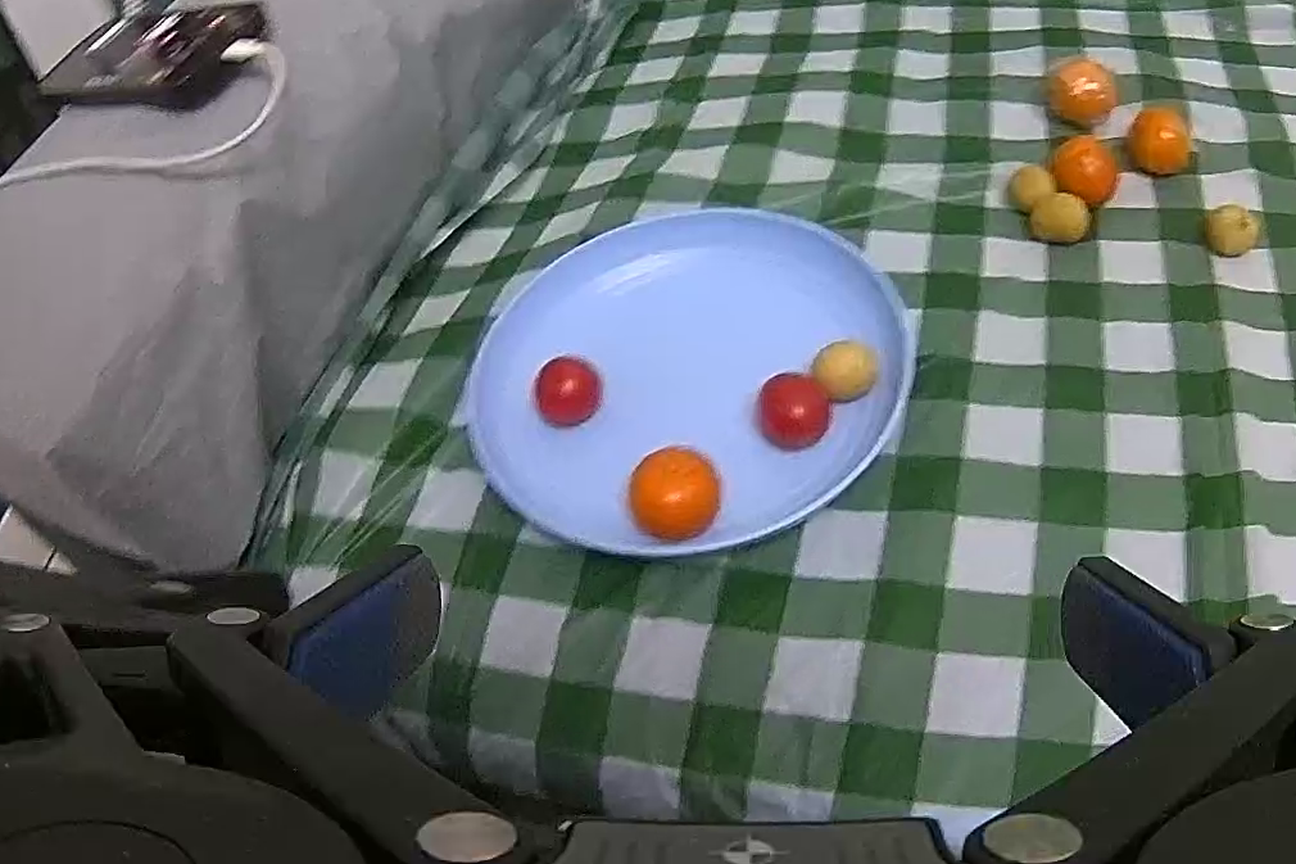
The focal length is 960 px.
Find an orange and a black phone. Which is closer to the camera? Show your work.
Orange: pixel (678, 491), depth ≈ 36.8 cm
Black phone: pixel (143, 55), depth ≈ 41.8 cm
Compare the depths: 36.8 < 41.8
Closer: orange
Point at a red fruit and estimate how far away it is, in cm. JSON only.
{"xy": [792, 397], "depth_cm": 39.7}
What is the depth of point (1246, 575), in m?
0.327
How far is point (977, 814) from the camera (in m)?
0.293
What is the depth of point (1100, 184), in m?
0.472
